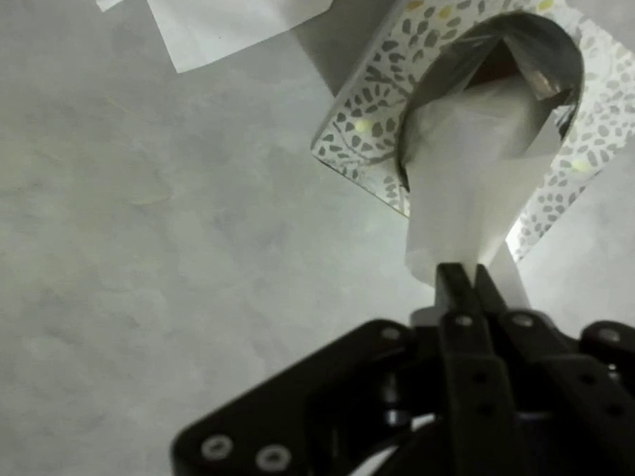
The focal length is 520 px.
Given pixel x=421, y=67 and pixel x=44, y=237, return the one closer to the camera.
pixel x=421, y=67
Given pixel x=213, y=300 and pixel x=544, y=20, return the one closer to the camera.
pixel x=544, y=20
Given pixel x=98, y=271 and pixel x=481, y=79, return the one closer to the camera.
pixel x=481, y=79
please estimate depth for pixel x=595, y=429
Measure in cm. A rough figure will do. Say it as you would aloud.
eight centimetres
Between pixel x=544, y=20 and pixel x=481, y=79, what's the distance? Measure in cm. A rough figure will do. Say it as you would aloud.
three centimetres
